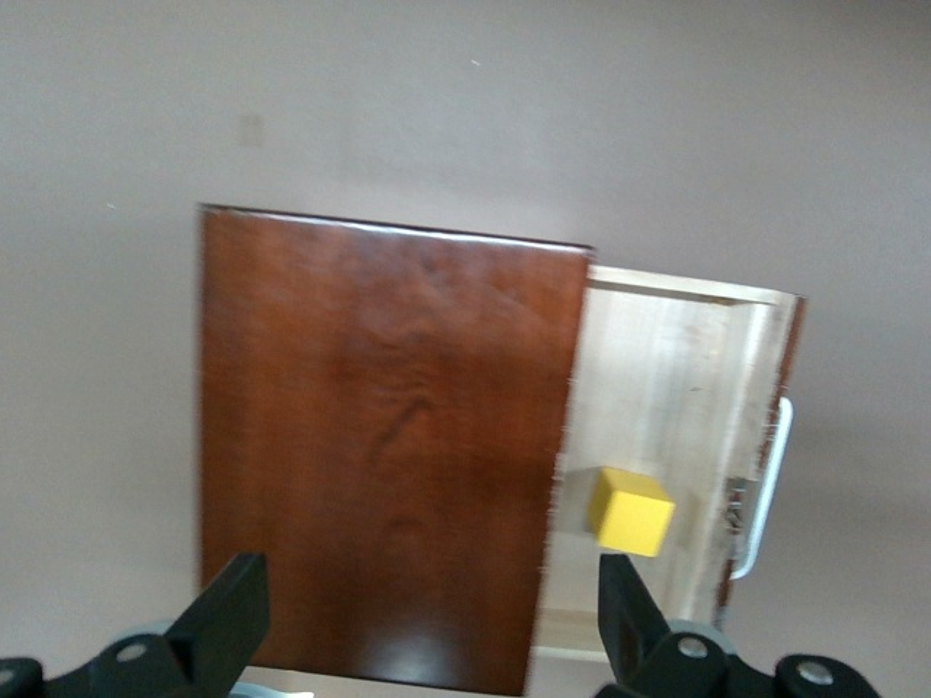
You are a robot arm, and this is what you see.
[request] Does the yellow block lie closer than 20 cm to the tips of the claw?
[reply] Nope.
